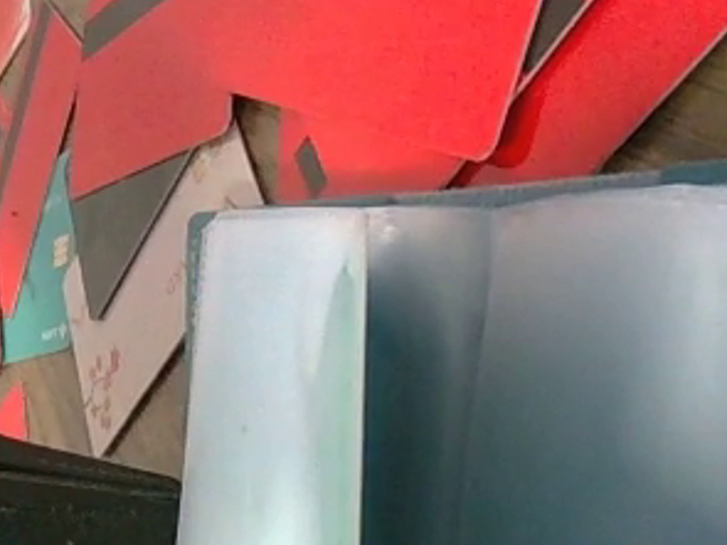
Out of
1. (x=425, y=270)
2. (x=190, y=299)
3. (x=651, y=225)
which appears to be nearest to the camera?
(x=651, y=225)

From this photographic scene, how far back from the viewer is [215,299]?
0.153 metres

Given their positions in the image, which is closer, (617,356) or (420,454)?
(617,356)

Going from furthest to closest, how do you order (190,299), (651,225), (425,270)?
1. (190,299)
2. (425,270)
3. (651,225)

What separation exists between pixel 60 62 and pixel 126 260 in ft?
0.280

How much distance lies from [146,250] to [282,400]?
0.270 feet

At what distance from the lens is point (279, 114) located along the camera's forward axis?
0.171 meters

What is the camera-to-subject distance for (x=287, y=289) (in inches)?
5.44

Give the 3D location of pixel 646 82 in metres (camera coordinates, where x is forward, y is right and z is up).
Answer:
(0.107, 0.031, 0.020)

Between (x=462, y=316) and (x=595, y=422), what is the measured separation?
0.071 feet

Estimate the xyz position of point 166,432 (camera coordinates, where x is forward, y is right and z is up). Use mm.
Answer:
(196, -41, -33)

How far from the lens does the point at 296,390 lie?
136 mm

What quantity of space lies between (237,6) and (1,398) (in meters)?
0.161

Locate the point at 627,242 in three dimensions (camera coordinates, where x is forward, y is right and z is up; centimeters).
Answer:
(9.7, 2.6, 0.3)

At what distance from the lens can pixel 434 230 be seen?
117mm

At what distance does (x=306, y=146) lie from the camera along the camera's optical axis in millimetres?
161

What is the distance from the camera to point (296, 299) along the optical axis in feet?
0.448

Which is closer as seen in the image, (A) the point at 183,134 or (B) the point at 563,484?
(B) the point at 563,484

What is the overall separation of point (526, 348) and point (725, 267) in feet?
0.083

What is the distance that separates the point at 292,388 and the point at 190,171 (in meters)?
0.073

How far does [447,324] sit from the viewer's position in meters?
0.115

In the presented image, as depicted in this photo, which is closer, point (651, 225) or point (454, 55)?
point (651, 225)

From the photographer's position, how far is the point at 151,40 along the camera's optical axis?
218mm
